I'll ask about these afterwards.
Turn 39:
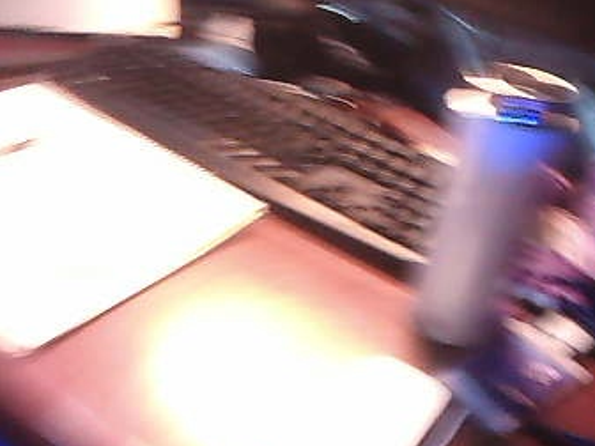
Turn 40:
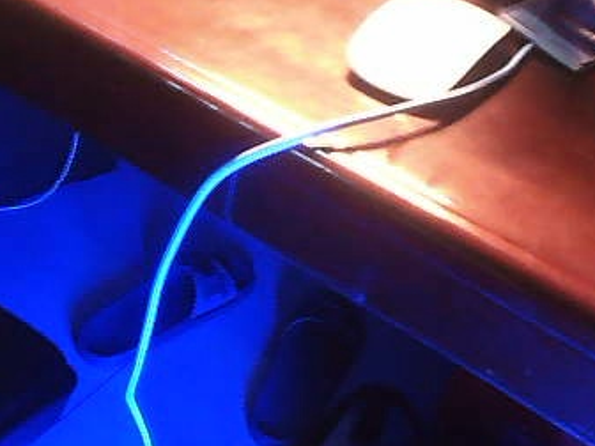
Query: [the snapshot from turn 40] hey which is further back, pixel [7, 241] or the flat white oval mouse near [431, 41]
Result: Pixel [7, 241]
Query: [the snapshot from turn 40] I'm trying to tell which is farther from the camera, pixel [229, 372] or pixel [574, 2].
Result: Pixel [229, 372]
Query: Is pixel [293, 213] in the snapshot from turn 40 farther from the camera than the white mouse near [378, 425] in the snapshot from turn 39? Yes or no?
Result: No
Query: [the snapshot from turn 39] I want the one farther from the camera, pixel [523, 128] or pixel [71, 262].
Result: Pixel [71, 262]
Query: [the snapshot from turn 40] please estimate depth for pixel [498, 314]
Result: 30.9 centimetres
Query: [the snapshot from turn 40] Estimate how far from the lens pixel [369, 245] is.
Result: 33.2 centimetres
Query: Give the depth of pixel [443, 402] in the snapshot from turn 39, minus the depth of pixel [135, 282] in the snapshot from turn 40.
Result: -77.2 centimetres
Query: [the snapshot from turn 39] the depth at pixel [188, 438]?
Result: 48.0 centimetres
